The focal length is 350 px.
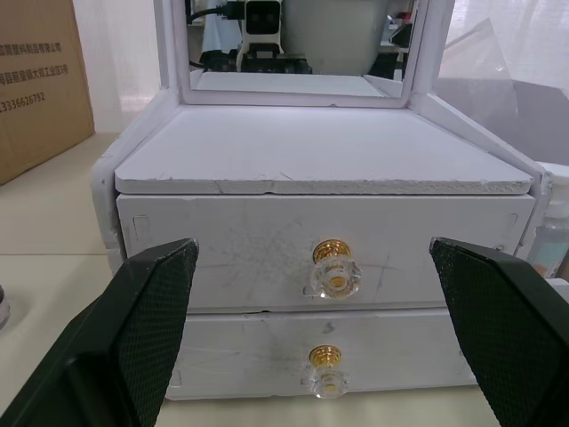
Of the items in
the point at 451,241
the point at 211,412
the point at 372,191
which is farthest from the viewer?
the point at 211,412

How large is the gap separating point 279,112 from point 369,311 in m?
0.132

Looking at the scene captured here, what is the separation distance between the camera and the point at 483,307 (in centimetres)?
7.7

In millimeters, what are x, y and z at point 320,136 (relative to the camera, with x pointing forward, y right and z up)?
(178, 19, 38)

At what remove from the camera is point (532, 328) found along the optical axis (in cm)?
6.2

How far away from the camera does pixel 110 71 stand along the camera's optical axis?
2.216 ft

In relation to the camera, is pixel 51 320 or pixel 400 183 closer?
pixel 400 183

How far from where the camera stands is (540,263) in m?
0.167

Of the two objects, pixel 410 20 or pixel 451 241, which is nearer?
pixel 451 241

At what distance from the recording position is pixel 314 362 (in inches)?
6.31

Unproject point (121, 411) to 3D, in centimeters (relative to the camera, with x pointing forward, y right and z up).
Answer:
(6.0, -2.8, -3.5)

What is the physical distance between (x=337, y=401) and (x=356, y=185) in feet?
0.383

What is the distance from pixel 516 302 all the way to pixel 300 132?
13.5cm

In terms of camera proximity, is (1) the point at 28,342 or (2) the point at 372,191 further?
(1) the point at 28,342

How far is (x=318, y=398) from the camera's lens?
0.176 metres

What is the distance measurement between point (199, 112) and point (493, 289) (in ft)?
0.612

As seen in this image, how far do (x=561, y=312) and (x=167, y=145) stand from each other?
146mm

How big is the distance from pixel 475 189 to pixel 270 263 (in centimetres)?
8.2

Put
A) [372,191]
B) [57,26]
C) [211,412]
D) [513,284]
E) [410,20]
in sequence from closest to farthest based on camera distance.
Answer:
[513,284] → [372,191] → [211,412] → [410,20] → [57,26]

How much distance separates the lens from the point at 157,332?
7.2 cm

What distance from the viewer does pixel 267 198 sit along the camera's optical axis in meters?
0.123

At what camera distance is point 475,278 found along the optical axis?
80mm

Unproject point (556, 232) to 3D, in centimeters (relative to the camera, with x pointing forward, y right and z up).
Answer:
(16.3, 12.9, -1.0)
